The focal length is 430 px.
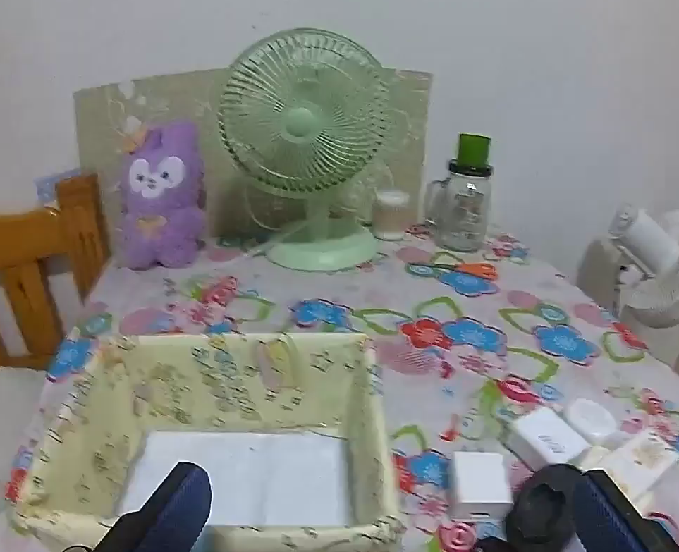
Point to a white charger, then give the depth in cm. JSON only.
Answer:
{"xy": [479, 485], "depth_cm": 25.5}

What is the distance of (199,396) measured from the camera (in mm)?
300

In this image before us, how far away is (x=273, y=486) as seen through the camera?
10.83 inches

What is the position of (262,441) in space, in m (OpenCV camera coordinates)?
(-0.061, 0.124, 0.309)

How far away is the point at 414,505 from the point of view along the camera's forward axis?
26.9 cm

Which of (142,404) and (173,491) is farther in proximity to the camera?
(142,404)

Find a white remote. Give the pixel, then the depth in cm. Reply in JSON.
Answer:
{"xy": [644, 460], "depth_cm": 25.3}

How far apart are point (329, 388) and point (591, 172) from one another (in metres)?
0.821

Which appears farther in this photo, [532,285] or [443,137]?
[443,137]

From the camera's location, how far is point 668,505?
0.238 meters

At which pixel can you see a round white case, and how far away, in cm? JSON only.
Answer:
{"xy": [591, 418], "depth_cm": 31.4}

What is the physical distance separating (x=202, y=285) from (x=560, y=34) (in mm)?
774

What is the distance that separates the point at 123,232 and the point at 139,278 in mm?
83

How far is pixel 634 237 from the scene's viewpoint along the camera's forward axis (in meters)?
0.718

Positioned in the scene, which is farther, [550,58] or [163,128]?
[550,58]

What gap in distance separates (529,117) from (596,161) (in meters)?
0.211

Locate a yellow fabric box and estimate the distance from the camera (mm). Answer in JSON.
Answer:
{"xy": [376, 414], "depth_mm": 222}

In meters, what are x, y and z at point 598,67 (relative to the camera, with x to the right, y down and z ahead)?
(0.508, -0.457, 0.706)

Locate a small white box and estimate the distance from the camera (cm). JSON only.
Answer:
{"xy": [549, 439], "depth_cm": 28.7}

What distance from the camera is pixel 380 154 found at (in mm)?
522

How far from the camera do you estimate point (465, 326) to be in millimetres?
478

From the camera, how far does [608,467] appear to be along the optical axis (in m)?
0.251
